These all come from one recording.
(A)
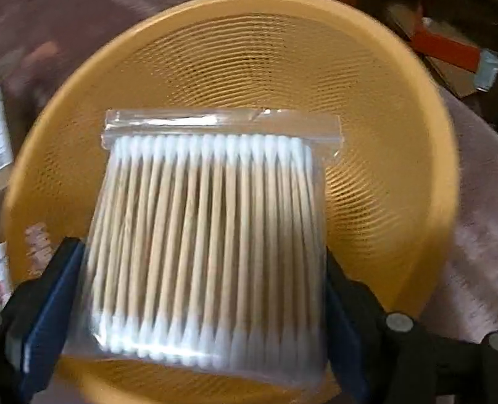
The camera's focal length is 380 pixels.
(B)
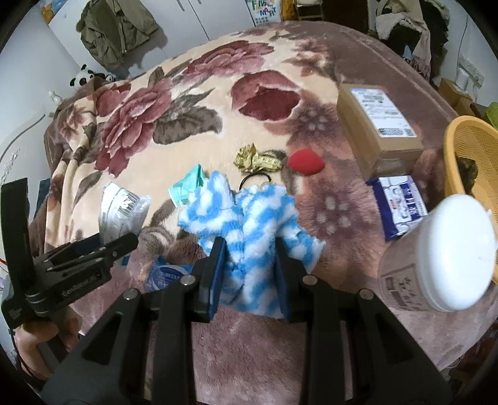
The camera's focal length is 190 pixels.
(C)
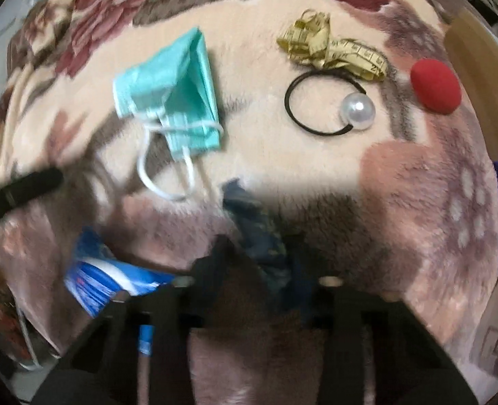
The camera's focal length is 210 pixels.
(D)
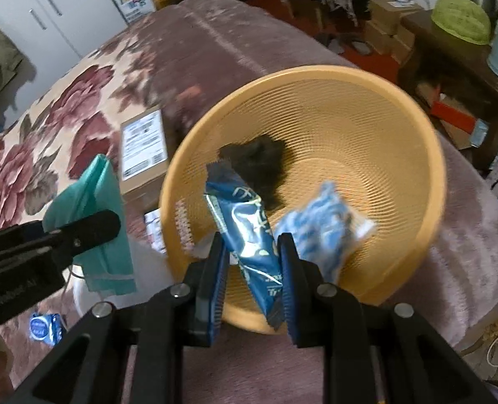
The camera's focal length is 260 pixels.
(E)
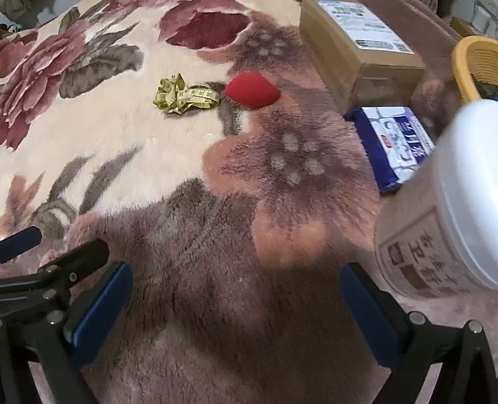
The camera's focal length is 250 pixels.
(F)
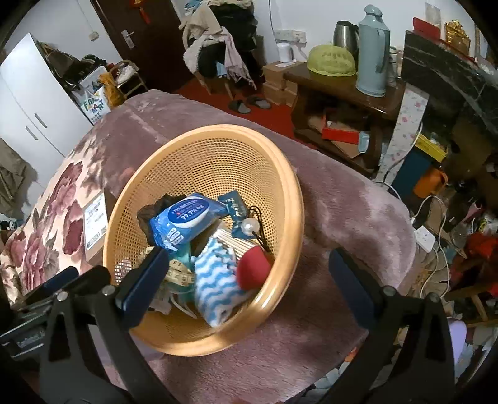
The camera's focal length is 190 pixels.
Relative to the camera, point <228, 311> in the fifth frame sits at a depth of 18.9 centimetres.
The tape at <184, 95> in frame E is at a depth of 25.5 centimetres.
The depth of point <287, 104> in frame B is 36.8 centimetres.
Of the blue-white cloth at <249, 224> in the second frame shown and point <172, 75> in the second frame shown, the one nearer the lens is the blue-white cloth at <249, 224> in the second frame shown.
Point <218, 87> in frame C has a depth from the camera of 13.6 centimetres.
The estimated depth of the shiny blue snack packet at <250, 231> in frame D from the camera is 10.5 centimetres.
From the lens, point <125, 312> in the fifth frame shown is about 20.5 centimetres away.
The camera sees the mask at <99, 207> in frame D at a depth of 14.0 centimetres.
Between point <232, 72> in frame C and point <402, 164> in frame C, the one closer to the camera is point <402, 164> in frame C.
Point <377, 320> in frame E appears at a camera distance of 7.5 centimetres.
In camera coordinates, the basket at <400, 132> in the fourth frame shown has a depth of 21.3 centimetres.
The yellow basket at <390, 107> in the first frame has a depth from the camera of 21.2 centimetres.
